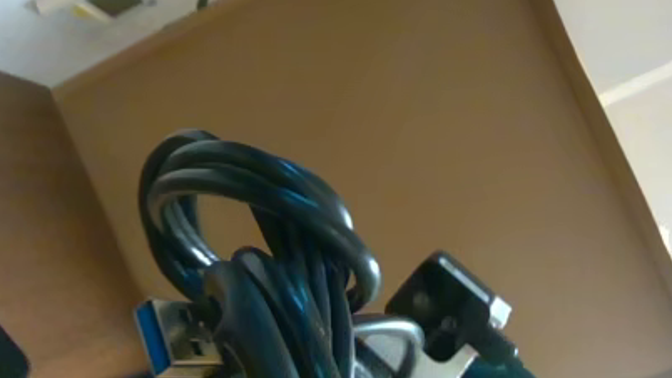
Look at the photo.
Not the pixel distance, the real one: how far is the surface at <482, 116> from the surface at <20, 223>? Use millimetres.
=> roughly 681 mm
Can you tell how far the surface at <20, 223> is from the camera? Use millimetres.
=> Around 692 mm.
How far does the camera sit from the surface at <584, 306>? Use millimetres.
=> It's roughly 838 mm from the lens.
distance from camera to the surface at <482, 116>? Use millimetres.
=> About 871 mm from the camera.
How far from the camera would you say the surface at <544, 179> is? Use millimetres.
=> 853 mm.
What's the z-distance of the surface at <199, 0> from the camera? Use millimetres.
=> That's 911 mm.
